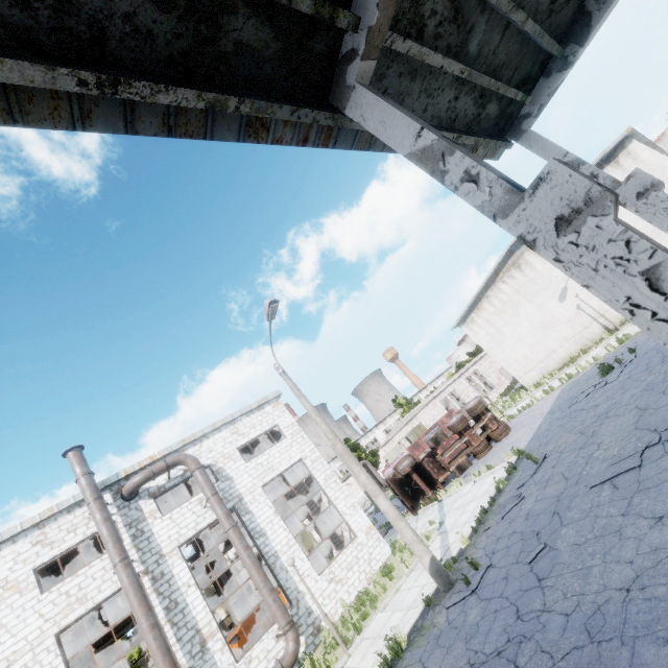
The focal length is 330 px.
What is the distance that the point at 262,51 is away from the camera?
3.89m

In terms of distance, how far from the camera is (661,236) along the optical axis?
19469 mm

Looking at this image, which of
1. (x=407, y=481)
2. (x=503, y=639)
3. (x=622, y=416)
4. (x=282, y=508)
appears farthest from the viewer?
(x=282, y=508)

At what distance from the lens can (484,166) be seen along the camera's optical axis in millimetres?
3725

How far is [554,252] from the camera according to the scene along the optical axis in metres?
3.46

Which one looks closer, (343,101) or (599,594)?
(343,101)

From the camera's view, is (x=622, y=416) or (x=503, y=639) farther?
(x=622, y=416)

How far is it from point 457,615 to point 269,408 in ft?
49.2

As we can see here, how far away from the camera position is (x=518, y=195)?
3531mm

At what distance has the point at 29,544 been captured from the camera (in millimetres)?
13539

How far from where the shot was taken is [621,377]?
1380 centimetres

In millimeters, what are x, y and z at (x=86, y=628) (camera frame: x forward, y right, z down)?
(24391, -18102, 21532)

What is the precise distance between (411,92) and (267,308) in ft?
25.1

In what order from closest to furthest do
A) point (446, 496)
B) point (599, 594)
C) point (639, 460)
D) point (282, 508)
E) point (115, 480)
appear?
1. point (599, 594)
2. point (639, 460)
3. point (115, 480)
4. point (446, 496)
5. point (282, 508)

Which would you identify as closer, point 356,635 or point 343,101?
point 343,101

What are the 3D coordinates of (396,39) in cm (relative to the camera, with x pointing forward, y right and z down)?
(464, 86, -410)

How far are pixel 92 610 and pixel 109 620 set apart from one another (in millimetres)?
18243

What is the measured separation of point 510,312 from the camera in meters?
26.7

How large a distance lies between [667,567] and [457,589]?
18.9ft

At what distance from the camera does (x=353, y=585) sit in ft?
54.1

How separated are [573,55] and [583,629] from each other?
460 inches

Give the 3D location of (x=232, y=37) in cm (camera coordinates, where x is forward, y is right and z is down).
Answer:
(360, -110, -320)

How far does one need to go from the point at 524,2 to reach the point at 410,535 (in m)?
13.1
